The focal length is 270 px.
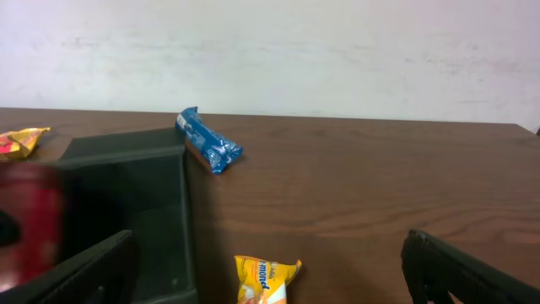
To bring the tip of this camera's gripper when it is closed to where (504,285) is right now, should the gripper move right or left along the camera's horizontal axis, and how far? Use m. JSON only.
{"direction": "right", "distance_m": 0.053}

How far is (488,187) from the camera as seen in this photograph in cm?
40.2

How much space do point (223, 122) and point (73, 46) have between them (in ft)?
1.130

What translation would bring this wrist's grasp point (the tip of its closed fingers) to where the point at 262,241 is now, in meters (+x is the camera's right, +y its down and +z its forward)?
(-0.005, 0.068, 0.215)

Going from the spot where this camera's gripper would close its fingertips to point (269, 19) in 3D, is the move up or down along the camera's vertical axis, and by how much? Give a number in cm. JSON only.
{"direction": "up", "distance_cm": 28.5}

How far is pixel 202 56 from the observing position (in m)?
0.560

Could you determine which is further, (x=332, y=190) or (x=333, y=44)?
(x=333, y=44)

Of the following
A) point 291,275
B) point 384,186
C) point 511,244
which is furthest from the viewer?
point 384,186

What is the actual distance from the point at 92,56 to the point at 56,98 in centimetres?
14.9

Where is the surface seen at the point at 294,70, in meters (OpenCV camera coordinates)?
(0.057, -0.166, 0.567)

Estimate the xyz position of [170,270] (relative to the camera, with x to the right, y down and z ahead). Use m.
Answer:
(-0.098, 0.120, 0.274)

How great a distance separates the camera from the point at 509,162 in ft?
1.514

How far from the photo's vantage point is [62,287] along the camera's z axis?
63 millimetres

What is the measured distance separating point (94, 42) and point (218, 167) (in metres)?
0.397

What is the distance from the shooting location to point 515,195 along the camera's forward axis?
386mm

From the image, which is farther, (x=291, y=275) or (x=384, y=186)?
(x=384, y=186)

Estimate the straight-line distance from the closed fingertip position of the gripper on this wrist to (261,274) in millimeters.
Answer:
148

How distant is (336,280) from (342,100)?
41.5cm

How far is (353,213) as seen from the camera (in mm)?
351

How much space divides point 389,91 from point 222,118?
362 millimetres

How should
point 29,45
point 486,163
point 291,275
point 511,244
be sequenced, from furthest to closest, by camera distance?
point 29,45
point 486,163
point 511,244
point 291,275

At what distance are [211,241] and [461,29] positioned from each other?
1.905 feet

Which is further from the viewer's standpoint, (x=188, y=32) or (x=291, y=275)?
(x=188, y=32)

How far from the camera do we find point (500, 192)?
0.391m

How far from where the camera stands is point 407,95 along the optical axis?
0.583m

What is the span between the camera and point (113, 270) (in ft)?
0.268

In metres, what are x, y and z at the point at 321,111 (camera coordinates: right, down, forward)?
(0.119, -0.087, 0.611)
